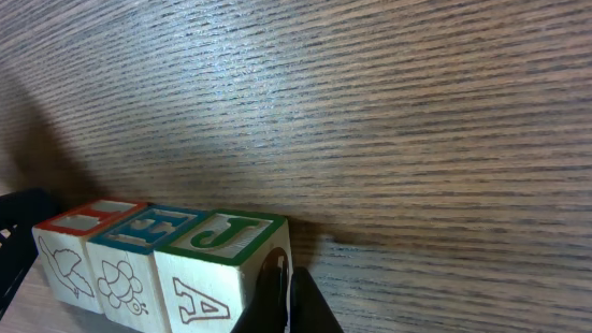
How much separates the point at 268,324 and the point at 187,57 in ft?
0.273

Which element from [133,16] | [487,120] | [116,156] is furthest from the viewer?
[116,156]

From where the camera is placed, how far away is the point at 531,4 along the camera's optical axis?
0.234ft

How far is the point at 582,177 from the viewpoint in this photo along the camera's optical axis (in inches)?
3.05

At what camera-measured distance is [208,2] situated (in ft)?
0.328

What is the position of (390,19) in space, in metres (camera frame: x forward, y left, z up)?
(0.083, -0.023, 0.035)

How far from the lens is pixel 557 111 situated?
7.5cm

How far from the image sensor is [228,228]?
10.9cm

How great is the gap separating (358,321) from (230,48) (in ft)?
0.310

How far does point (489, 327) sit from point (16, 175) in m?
0.212

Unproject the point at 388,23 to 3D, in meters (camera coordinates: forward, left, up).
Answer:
(0.083, -0.022, 0.034)

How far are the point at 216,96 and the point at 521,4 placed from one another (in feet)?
0.269

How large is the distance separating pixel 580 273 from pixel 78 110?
0.561ft

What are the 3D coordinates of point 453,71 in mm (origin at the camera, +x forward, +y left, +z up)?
(81, -37, 22)

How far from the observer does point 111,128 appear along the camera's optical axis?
133mm

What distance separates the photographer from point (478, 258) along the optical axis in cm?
9.2

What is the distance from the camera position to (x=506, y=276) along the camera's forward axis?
0.091 metres

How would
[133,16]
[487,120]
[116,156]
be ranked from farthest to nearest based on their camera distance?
[116,156] > [133,16] > [487,120]

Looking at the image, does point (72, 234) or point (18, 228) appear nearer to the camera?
point (72, 234)

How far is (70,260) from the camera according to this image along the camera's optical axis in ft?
0.395

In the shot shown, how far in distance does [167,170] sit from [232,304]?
0.058 metres

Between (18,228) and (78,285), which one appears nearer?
(78,285)

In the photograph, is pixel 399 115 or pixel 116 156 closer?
pixel 399 115
